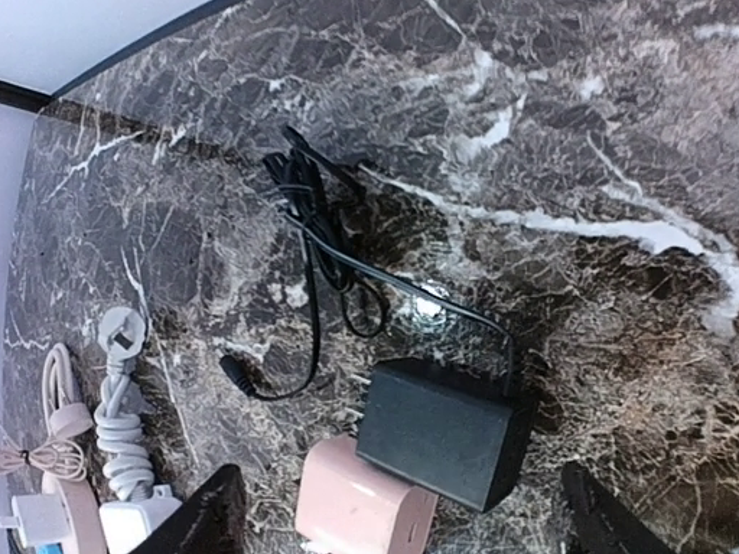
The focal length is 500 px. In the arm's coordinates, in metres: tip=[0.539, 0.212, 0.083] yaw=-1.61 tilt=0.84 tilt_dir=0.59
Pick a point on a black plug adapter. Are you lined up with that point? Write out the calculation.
Black plug adapter: at (440, 430)
Going straight down, the gripper lands at: (484, 452)
Error right in the picture: about -0.013 m
Error up in the picture: about 0.005 m
Picture right, in the arm's axes = (cos(yaw), sin(yaw)) = (cos(-1.61), sin(-1.61)) = (-0.039, -0.999)
Picture up, in the arm's axes = (-sin(yaw), cos(yaw)) = (0.999, -0.039)
Move = error right * picture right + error up * picture up = -0.013 * (-0.039, -0.999) + 0.005 * (0.999, -0.039) = (0.006, 0.013) m
Target = tip + move = (0.539, 0.212) + (0.006, 0.013) = (0.545, 0.225) m
Distance to move = sqrt(0.006^2 + 0.013^2) = 0.014 m
Lined up (within 0.02 m)? 0.014 < 0.02, so yes
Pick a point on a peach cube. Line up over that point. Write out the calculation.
Peach cube: at (361, 514)
Going straight down, the gripper lands at: (484, 452)
Error right in the picture: about -0.043 m
Error up in the picture: about -0.027 m
Picture right, in the arm's axes = (cos(yaw), sin(yaw)) = (cos(-1.61), sin(-1.61)) = (-0.039, -0.999)
Picture up, in the arm's axes = (-sin(yaw), cos(yaw)) = (0.999, -0.039)
Move = error right * picture right + error up * picture up = -0.043 * (-0.039, -0.999) + (-0.027) * (0.999, -0.039) = (-0.025, 0.044) m
Target = tip + move = (0.539, 0.212) + (-0.025, 0.044) = (0.514, 0.256) m
Distance to move = sqrt((-0.025)^2 + 0.044^2) = 0.051 m
Lined up to begin with (within 0.02 m)? 0.051 >= 0.02, so no
